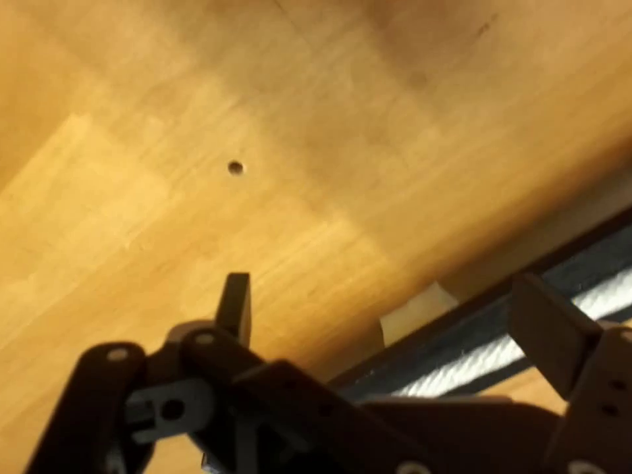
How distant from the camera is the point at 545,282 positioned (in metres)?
0.15

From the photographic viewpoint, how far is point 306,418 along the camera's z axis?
0.269 ft

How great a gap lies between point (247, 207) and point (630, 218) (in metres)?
0.21

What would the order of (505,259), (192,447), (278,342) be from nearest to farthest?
(505,259) → (278,342) → (192,447)

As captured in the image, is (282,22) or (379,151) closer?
(282,22)

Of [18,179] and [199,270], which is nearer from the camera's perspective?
[18,179]

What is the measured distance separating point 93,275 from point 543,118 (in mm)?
308

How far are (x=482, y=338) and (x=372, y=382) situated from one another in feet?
0.25

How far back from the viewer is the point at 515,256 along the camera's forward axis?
1.088 feet

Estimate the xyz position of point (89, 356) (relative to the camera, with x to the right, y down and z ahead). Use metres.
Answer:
(-0.050, 0.026, 0.104)

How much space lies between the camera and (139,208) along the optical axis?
30.6 cm

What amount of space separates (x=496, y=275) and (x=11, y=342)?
37.6 cm

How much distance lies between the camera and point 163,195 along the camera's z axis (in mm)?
301

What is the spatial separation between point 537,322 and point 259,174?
0.19 m

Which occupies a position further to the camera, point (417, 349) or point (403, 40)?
point (417, 349)

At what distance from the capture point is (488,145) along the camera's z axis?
28.7 cm

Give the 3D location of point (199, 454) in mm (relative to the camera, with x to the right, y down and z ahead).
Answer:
(-118, 221, 484)

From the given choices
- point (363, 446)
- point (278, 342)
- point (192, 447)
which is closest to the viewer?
point (363, 446)

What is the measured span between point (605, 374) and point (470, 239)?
0.24 m

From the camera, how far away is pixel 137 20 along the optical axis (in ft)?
0.79

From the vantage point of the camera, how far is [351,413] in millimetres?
83

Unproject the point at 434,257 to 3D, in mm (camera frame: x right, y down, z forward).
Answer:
(81, 14, 337)

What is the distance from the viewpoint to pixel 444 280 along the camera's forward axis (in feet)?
1.15
